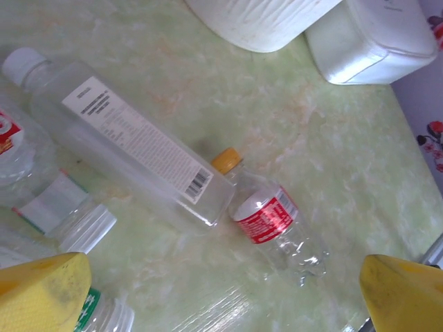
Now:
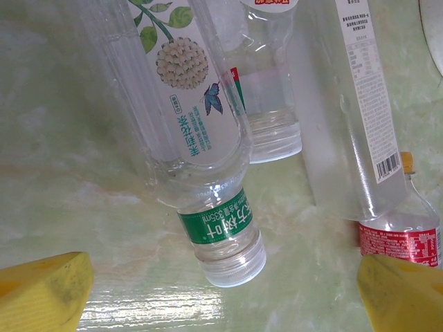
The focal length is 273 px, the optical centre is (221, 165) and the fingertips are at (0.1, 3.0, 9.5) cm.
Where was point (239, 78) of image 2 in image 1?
[21, 212]
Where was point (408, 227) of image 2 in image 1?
[255, 208]
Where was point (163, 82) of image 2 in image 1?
out of view
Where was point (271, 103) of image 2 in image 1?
[64, 210]
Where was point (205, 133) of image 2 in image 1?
out of view
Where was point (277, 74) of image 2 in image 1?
[55, 189]
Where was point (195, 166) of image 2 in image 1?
out of view
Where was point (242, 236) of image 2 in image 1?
[92, 325]
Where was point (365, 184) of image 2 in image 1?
[189, 209]
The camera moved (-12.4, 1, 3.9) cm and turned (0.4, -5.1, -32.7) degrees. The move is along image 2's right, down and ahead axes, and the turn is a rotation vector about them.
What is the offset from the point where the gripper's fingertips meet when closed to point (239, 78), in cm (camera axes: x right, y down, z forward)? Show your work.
Match in image 1: (21, 212)
Lens distortion: small
Corrected for the turn = (21, 212) rotated by (-0.4, 5.1, 32.7) degrees = (61, 109)
Disparity in x = 61 - 239 = -178 px
Pixels from centre = 61 - 221 = -160 px
Depth = (focal length * move right - pixels from centre * move ahead) / disparity = (273 * (-12.4) - (-160) * 3.9) / (-178) = (-3385.2 - (-624)) / (-178) = -2761.2 / (-178) = 15.5 cm
Right of the camera = (x - centre x) * depth / focal length = (239 - 221) * 15.5 / 273 = 1.0 cm
Down from the camera = (y - centre y) * depth / focal length = (78 - 165) * 15.5 / 273 = -4.9 cm
From the fingertips = (right, down, depth) - fingertips = (1.0, -4.9, 15.5) - (0.1, 3.0, 9.5) = (0.9, -7.9, 6.0) cm
Between the fingers? no
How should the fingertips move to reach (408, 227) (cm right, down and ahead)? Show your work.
Match in image 1: (255, 208)
Lens distortion: small
Corrected for the turn = (255, 208) rotated by (-0.4, 5.1, 32.7) degrees = (249, 229)
Disparity in x = 249 - 408 = -159 px
Pixels from centre = 249 - 221 = 28 px
Depth = (focal length * move right - pixels from centre * move ahead) / disparity = (273 * (-12.4) - 28 * 3.9) / (-159) = (-3385.2 - 109.2) / (-159) = -3494.4 / (-159) = 22.0 cm
Right of the camera: about 15.3 cm
Down from the camera: about 5.1 cm
From the fingertips = (right, down, depth) - fingertips = (15.3, 5.1, 22.0) - (0.1, 3.0, 9.5) = (15.2, 2.1, 12.5) cm
Between the fingers? no
